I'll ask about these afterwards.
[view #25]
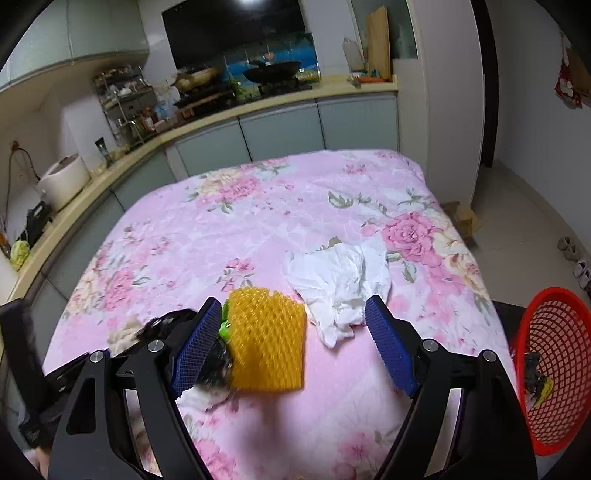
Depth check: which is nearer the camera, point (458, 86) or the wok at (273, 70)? point (458, 86)
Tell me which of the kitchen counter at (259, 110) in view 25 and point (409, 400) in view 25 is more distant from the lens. kitchen counter at (259, 110) in view 25
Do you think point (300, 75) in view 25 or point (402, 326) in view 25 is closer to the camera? point (402, 326) in view 25
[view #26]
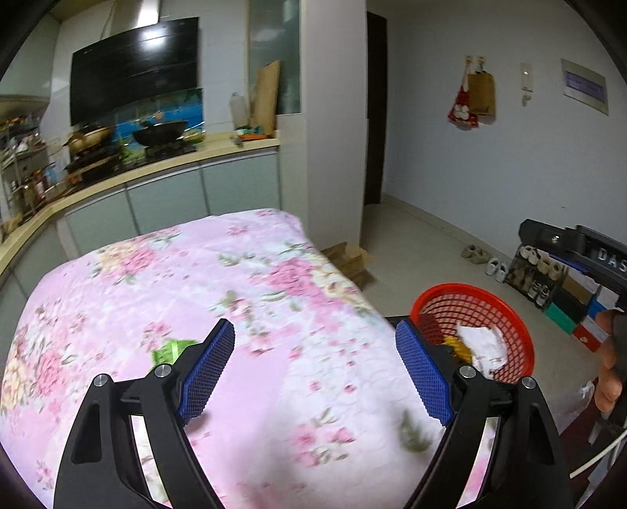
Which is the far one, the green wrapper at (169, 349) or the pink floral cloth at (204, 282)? pink floral cloth
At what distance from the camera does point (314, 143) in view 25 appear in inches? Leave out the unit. 38.9
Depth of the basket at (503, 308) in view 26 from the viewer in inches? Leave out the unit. 11.4
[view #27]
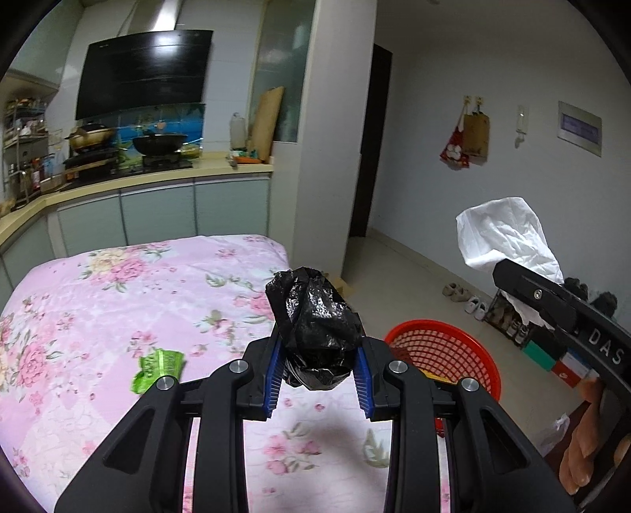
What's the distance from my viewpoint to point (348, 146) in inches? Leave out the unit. 38.5
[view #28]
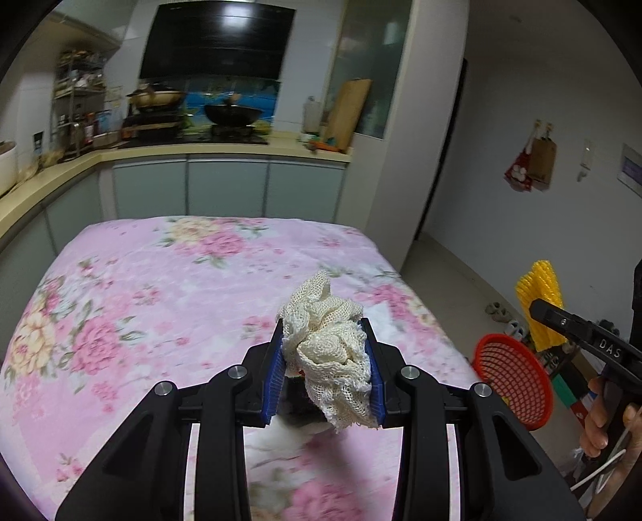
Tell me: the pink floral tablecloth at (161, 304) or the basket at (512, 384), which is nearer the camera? pink floral tablecloth
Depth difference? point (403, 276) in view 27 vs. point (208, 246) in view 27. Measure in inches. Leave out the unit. 54.2
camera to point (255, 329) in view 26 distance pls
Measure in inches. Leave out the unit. 10.0
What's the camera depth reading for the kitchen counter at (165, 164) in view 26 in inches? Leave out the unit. 32.8
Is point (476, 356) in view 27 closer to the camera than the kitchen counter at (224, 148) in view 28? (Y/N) Y
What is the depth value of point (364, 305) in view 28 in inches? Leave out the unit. 13.4
